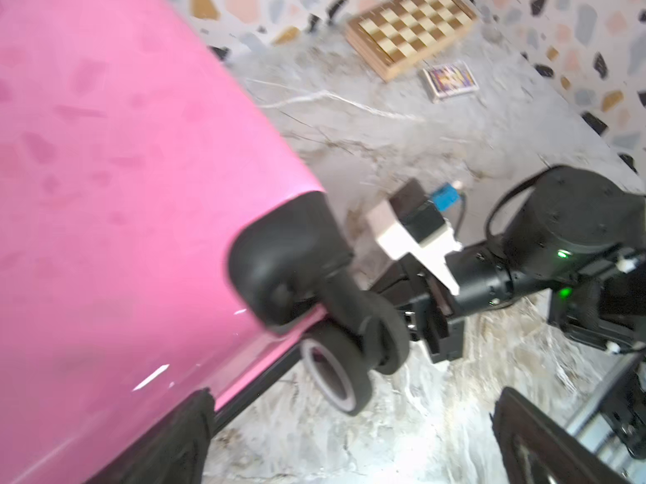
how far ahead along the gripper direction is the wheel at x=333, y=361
1.8 inches.
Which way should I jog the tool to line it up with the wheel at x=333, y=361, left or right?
Left.
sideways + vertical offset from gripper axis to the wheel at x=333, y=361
0.5 inches left; 1.3 inches down.
